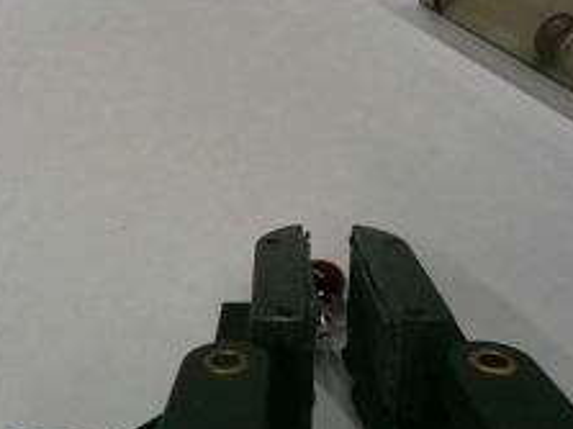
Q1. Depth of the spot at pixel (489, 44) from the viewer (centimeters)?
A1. 15.5

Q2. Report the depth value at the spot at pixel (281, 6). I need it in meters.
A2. 0.175

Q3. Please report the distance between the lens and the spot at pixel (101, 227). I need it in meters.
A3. 0.135

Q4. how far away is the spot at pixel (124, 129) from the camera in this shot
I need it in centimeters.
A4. 15.3

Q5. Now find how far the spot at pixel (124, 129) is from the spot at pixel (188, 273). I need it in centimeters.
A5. 5.1

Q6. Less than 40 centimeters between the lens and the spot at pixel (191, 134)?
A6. Yep.

